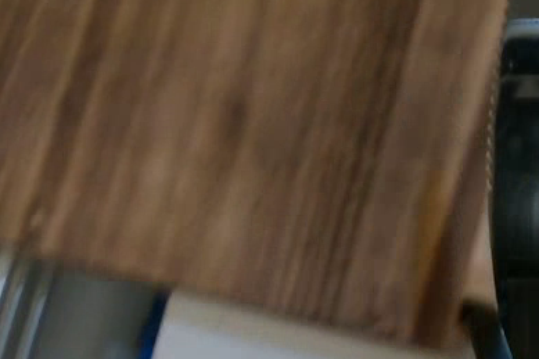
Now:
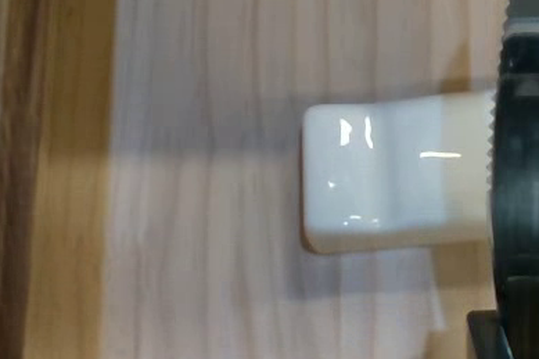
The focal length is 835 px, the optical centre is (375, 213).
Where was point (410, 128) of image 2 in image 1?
out of view
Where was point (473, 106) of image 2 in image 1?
out of view
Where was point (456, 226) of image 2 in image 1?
out of view
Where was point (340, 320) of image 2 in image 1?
out of view
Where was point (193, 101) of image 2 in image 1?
out of view
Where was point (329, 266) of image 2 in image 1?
out of view
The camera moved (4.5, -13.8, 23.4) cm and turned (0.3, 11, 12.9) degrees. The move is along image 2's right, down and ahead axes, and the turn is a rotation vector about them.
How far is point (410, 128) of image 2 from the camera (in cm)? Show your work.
In image 1: out of view, so can't triangulate
Depth by eye ≈ 25.2 cm
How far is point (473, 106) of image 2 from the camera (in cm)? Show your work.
In image 1: out of view, so can't triangulate
Depth by eye ≈ 25.4 cm
